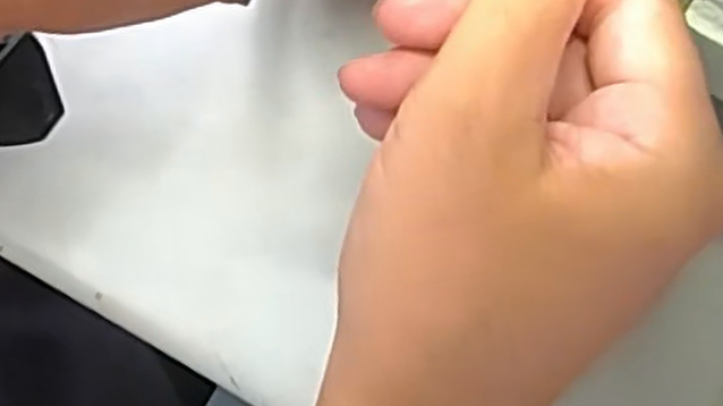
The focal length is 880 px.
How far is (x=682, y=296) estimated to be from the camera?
0.988ft

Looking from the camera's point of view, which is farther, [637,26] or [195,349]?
[195,349]

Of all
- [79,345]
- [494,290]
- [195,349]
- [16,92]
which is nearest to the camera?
[494,290]

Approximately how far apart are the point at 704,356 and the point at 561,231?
0.159 metres

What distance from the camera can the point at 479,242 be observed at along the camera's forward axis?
168 mm

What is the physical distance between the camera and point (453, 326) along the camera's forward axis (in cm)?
16.9

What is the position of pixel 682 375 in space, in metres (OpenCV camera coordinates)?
(0.111, 0.060, 0.296)

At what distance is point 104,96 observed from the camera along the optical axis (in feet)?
1.123

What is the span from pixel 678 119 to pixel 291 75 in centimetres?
19.3

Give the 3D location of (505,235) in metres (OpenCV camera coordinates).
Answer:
(0.028, 0.006, 0.167)

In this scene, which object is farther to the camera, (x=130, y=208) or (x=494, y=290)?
(x=130, y=208)

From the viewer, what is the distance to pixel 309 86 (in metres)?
0.340

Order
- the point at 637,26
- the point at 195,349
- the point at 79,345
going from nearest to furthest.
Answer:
the point at 637,26 < the point at 195,349 < the point at 79,345

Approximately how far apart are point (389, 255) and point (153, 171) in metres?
0.180

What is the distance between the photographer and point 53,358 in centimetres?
44.5

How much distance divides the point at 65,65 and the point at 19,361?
0.560 ft

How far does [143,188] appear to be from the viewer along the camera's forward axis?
0.334m

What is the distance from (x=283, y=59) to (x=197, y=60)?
0.108ft

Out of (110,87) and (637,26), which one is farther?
(110,87)

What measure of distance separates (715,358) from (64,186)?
24.3cm

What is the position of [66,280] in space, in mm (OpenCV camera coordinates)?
(-107, 28, 327)

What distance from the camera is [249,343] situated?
314 mm

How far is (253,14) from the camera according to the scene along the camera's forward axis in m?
0.346
